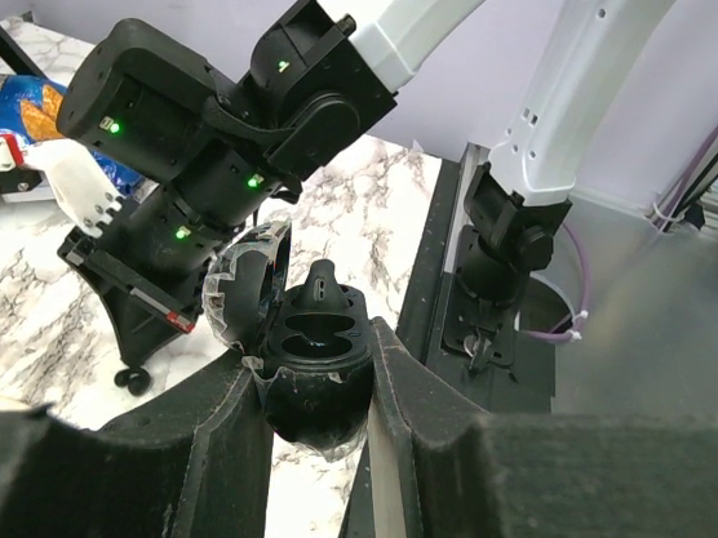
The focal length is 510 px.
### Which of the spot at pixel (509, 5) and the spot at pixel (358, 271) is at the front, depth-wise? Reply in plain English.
It looks like the spot at pixel (358, 271) is nearer.

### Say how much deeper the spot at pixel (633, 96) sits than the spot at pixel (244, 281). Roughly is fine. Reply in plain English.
Just about 554 millimeters.

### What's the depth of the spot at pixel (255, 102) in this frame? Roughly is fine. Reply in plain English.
Roughly 295 millimeters from the viewpoint.

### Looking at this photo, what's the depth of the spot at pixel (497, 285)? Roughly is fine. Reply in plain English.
512 millimeters from the camera.

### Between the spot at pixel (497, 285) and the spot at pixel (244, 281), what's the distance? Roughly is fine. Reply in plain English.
The distance is about 442 millimeters.

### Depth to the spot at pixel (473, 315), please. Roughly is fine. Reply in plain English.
The depth is 515 millimeters.

